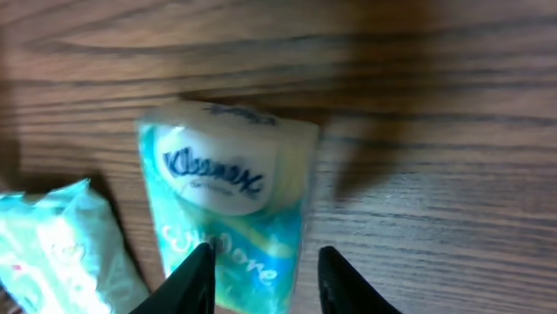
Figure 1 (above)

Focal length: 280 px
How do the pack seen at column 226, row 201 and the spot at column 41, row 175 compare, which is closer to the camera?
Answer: pack seen at column 226, row 201
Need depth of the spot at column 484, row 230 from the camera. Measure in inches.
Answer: 3.8
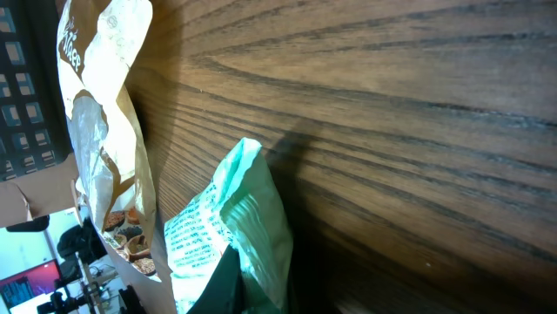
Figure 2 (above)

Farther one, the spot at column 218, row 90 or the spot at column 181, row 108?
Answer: spot at column 181, row 108
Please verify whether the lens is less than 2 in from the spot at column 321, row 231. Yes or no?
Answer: no
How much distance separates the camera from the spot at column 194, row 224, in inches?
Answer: 4.3
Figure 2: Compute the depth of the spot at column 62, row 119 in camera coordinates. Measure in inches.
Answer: 15.5
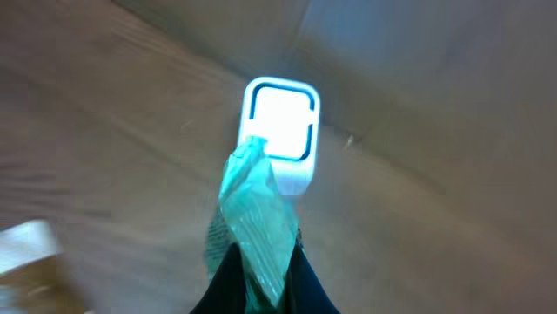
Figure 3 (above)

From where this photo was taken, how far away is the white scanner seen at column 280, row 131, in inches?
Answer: 12.2
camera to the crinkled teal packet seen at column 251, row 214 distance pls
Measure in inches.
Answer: 3.4
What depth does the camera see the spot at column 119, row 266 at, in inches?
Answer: 11.2
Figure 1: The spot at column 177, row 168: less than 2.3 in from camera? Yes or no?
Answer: no
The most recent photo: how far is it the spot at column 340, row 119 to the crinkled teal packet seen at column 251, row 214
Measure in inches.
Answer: 12.6
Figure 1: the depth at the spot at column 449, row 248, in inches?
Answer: 4.1
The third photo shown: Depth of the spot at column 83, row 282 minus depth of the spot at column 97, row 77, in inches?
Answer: -4.0
